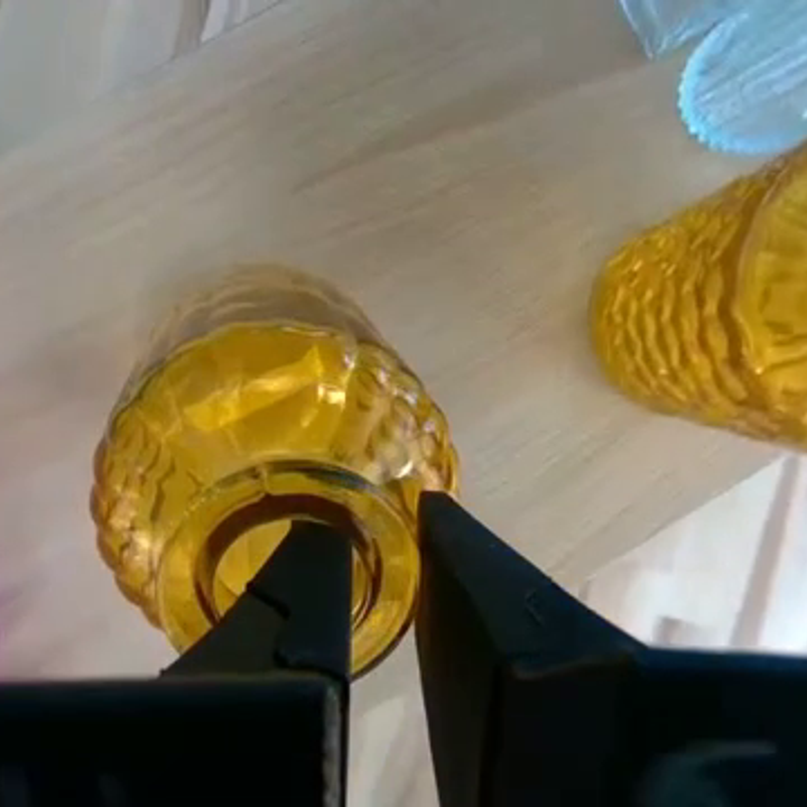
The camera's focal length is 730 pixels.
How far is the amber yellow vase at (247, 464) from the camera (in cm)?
10.9
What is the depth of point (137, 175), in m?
0.208
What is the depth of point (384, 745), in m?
0.371
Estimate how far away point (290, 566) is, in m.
0.080
